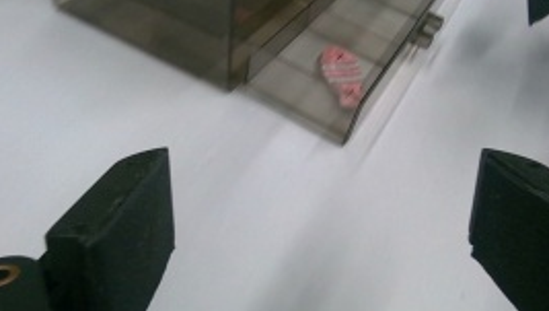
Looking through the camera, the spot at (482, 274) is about 19.5 centimetres away.
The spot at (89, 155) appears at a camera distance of 21.1 centimetres.
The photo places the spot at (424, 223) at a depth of 20.9 centimetres.
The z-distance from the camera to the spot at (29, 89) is 23.3 centimetres.
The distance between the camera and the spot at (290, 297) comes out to 17.8 centimetres.
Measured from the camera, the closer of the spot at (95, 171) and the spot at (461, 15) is the spot at (95, 171).
